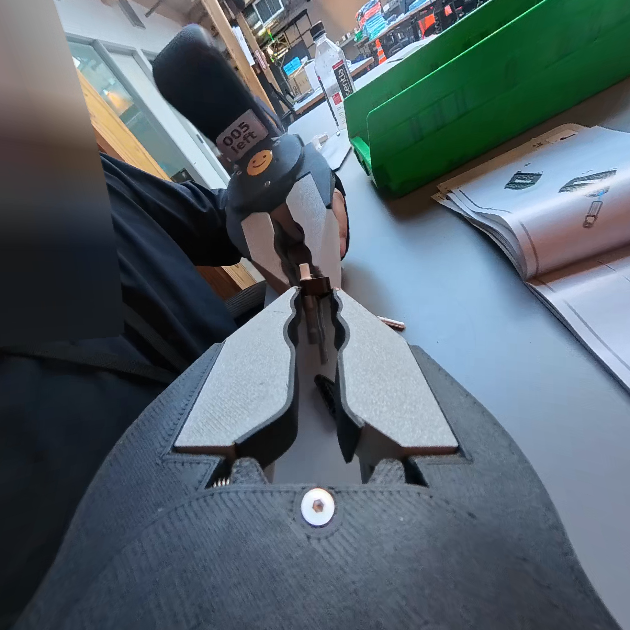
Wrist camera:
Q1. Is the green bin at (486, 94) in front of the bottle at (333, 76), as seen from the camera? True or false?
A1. True

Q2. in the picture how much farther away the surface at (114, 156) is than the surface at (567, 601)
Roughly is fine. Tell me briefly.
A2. 710 mm, approximately.

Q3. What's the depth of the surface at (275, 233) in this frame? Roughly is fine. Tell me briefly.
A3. 199 mm, roughly.

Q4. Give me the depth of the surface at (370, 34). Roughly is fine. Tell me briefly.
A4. Roughly 4560 mm.

